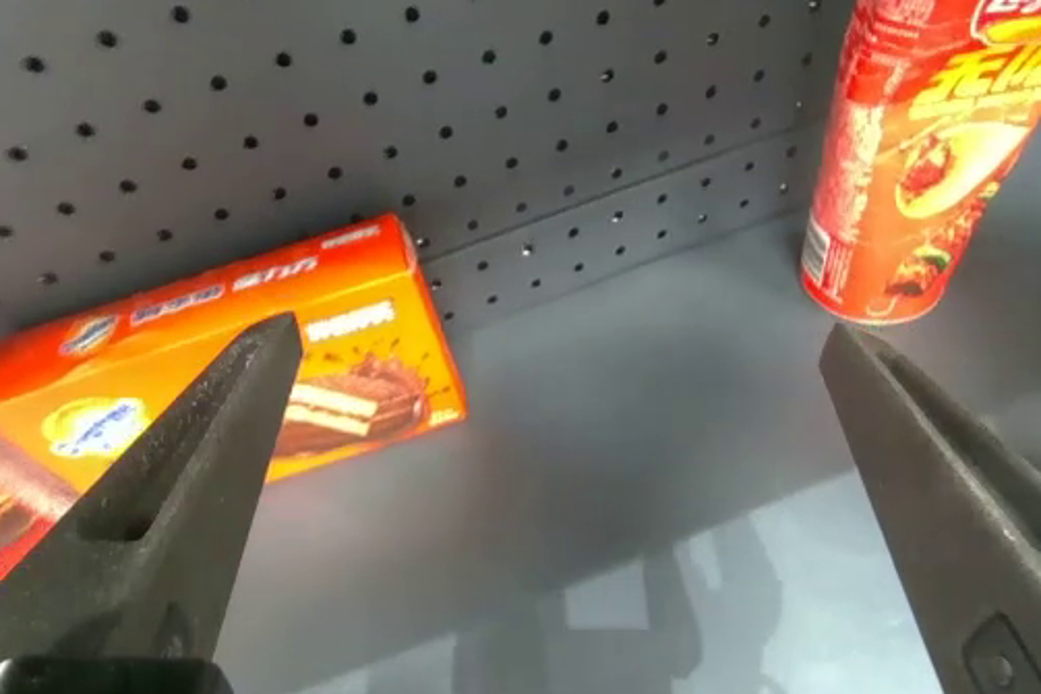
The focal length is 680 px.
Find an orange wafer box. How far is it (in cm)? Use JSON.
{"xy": [338, 282], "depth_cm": 26.8}
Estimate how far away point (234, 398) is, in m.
0.10
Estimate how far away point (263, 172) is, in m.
0.28
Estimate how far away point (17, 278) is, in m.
0.27
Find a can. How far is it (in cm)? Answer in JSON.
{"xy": [932, 143], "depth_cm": 26.8}
